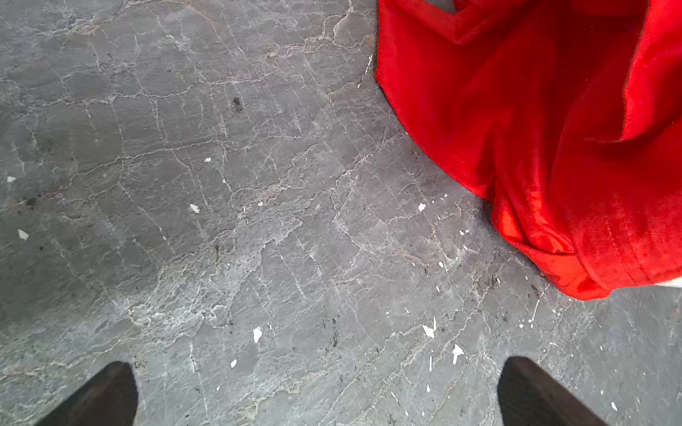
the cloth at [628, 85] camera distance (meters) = 0.197
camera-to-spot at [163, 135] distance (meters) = 0.195
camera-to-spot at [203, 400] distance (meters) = 0.181
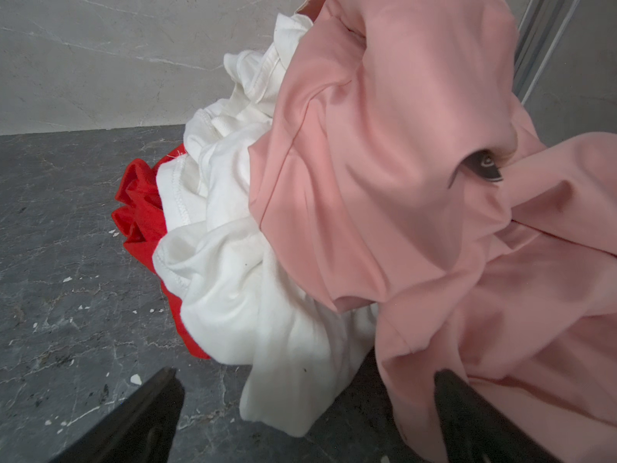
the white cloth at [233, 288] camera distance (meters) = 0.137
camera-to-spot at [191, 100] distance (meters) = 0.413
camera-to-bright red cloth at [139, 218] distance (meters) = 0.195
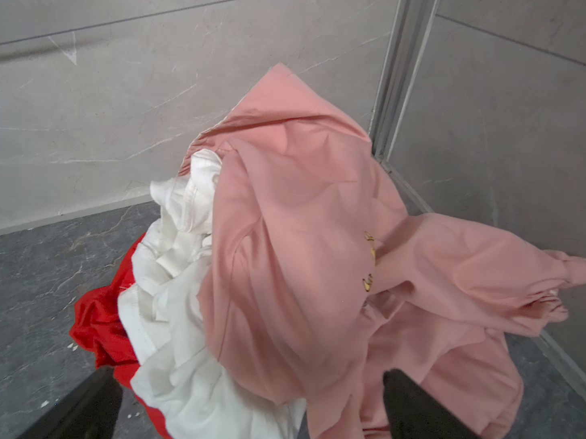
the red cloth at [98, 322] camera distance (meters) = 0.230
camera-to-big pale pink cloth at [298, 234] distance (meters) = 0.193
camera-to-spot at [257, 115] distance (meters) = 0.275
